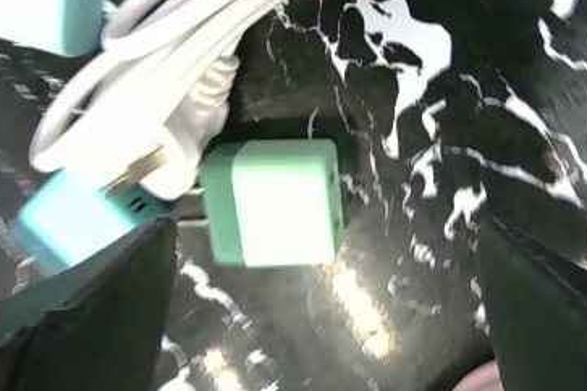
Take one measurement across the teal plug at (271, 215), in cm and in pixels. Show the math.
Physical span ≈ 4.4 cm
Edge pixels: (271, 141), (271, 265)
Span in the image = 265 − 141 = 124 px
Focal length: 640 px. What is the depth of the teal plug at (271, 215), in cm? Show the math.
Distance = focal length × physical span ÷ span in the image = 640 × 4.4 ÷ 124 = 22.7 cm
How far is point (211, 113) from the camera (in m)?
0.220
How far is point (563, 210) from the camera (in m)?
0.225
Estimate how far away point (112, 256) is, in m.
0.118
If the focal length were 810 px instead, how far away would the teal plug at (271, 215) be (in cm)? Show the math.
Distance = focal length × physical span ÷ span in the image = 810 × 4.4 ÷ 124 = 28.7 cm
